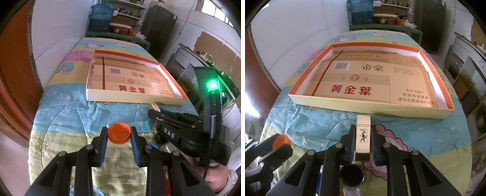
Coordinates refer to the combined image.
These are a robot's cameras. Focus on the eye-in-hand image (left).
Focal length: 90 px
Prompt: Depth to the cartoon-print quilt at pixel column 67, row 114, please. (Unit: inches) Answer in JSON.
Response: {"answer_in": 6}

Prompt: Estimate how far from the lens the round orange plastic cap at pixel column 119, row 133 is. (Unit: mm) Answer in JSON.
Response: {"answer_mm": 117}

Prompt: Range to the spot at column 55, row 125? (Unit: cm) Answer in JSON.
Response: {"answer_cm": 13}

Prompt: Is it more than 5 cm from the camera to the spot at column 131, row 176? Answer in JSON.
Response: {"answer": true}

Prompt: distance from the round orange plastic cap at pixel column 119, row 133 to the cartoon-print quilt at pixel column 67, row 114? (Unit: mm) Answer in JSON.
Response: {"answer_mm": 102}

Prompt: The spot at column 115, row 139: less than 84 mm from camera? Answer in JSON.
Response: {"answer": false}

